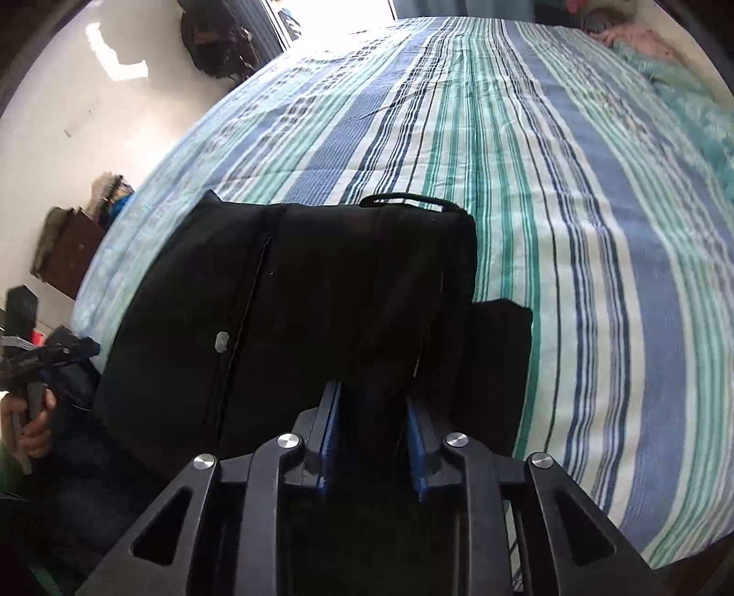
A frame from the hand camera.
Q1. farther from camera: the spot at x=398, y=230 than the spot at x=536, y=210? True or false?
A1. False.

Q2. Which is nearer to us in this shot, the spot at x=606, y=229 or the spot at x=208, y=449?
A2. spot at x=208, y=449

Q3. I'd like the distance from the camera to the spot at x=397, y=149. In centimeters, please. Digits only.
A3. 26.9

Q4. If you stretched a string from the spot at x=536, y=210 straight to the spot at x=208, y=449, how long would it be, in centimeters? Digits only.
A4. 28.9

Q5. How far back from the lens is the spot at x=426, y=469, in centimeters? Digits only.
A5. 7.1

